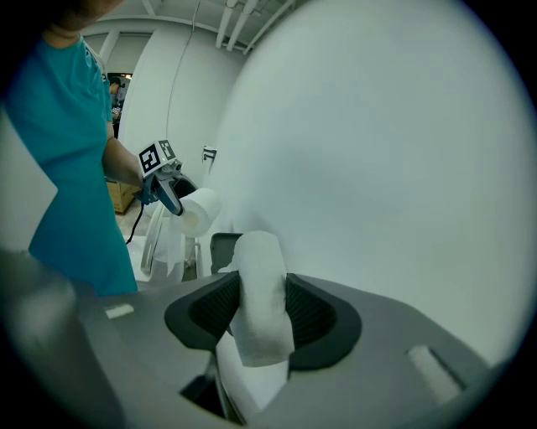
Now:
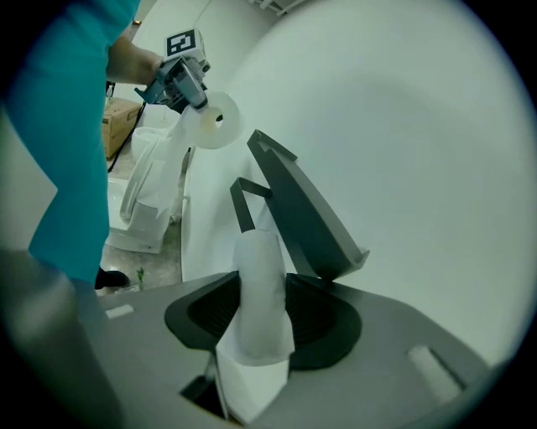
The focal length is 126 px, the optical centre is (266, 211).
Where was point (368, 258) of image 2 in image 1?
hidden
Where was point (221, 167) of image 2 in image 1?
[216, 223]
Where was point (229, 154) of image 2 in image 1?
[220, 213]
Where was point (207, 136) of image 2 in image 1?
[191, 229]
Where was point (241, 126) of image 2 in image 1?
[209, 216]
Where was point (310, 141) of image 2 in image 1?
[260, 216]
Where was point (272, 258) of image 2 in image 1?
moved
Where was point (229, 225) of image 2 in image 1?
hidden
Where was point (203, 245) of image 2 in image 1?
hidden
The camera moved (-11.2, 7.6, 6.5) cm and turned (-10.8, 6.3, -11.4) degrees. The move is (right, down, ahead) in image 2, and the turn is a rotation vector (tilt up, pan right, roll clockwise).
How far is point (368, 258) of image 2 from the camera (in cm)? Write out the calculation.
In image 1: hidden, so can't triangulate
Estimated depth ≈ 11.2 cm
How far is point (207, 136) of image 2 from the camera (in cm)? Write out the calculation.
In image 1: (191, 229)
Lens distortion: too large to triangulate
Estimated depth ≈ 18.3 cm
